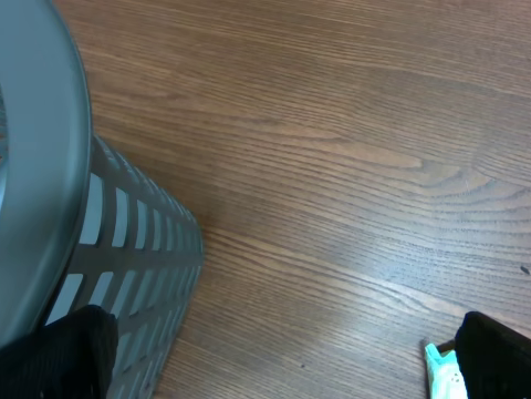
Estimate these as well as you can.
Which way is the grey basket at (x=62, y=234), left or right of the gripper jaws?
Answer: Left
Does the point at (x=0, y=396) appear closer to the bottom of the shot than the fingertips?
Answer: Yes
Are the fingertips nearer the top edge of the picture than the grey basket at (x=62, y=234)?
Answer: No
